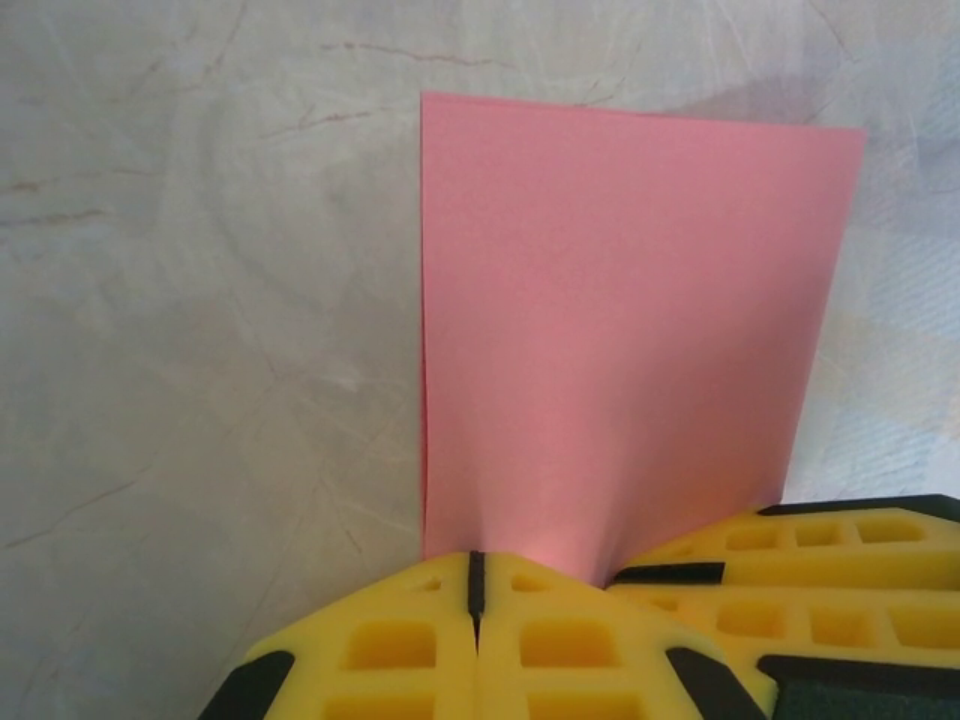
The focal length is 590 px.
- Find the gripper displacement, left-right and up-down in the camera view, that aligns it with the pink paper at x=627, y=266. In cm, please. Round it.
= right: 2; up: 4
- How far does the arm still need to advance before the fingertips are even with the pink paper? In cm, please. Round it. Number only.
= 2
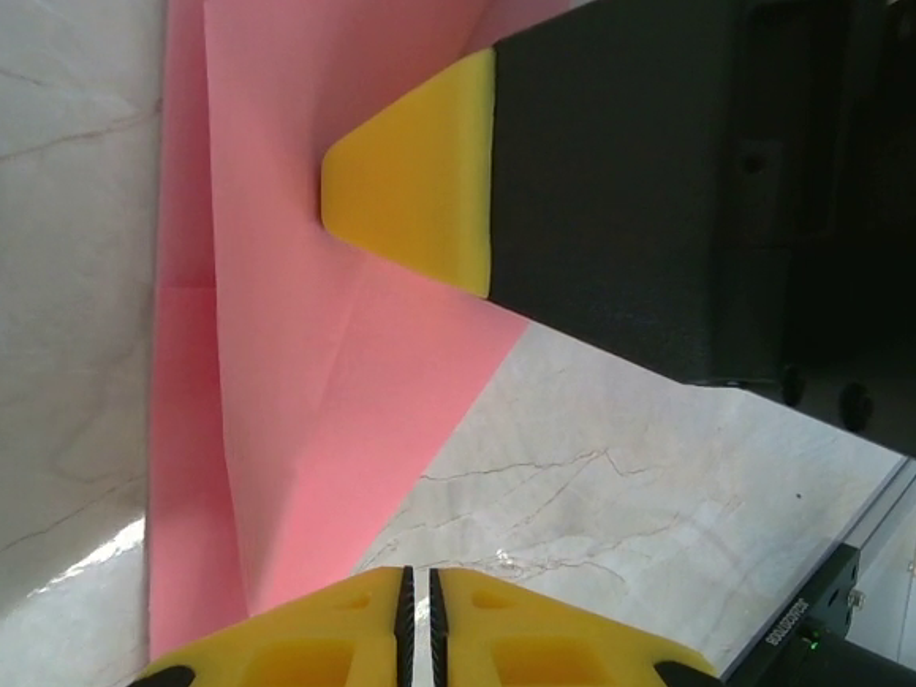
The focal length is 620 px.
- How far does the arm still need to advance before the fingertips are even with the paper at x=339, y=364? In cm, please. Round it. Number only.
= 4
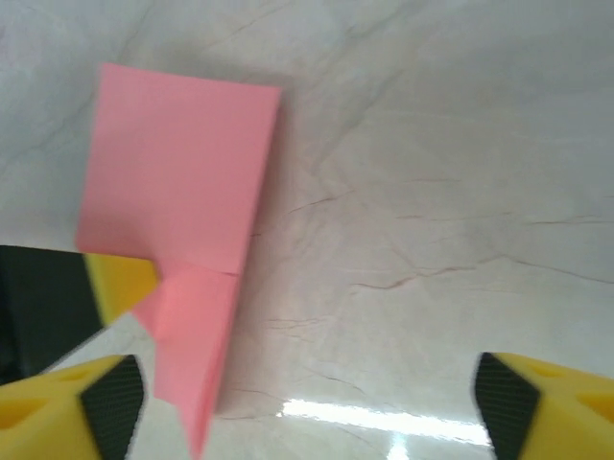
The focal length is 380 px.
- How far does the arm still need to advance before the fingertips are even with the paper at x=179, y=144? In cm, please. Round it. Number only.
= 13
